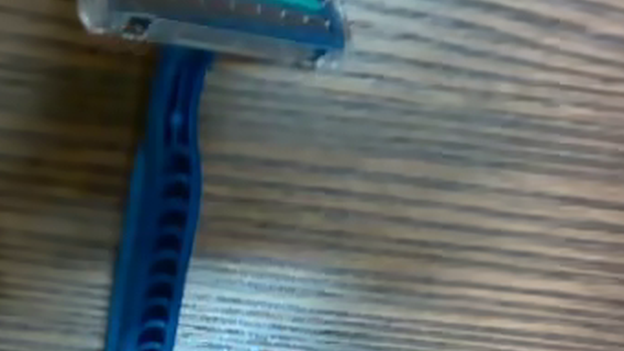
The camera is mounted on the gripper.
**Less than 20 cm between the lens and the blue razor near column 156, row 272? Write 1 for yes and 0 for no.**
1

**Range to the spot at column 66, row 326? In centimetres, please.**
10.6 cm

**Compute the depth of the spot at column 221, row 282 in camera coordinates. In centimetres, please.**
11.0 cm

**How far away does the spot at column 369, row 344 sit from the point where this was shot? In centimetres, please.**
12.0 cm

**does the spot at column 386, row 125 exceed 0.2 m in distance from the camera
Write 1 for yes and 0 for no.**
0

